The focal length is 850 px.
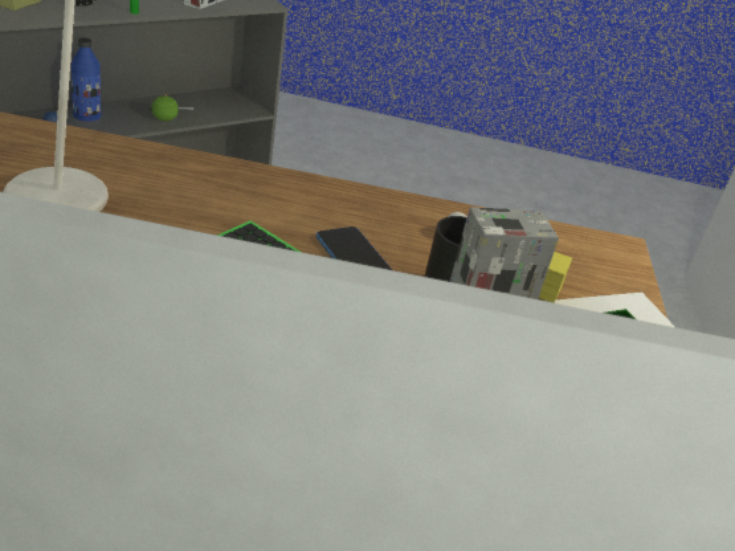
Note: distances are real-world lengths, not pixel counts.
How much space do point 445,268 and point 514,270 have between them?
0.12 metres

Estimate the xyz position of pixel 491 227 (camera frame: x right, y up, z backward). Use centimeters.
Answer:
(14.9, 5.8, -101.4)

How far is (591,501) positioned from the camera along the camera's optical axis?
55.2cm

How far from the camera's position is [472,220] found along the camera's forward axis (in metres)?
1.04

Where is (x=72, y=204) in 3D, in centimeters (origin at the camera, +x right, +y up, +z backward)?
(-41.5, 10.0, -118.3)

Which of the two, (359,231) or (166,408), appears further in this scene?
(359,231)

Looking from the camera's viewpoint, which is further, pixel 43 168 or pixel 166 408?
pixel 43 168

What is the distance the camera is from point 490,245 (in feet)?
3.31

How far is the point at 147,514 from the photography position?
61.4cm

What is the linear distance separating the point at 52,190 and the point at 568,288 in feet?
2.49

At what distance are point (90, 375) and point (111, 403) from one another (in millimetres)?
25

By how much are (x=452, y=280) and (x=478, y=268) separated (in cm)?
8.2

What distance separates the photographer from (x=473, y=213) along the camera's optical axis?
1035mm

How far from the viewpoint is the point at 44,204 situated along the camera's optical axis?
492mm

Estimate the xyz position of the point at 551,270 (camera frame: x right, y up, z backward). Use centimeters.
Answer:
(25.5, 0.6, -118.1)

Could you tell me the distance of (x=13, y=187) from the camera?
1195mm

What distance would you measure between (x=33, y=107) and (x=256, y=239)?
3.855 feet

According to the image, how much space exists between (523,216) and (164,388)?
2.027ft

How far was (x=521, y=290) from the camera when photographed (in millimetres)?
1059

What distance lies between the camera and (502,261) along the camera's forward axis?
102.7cm
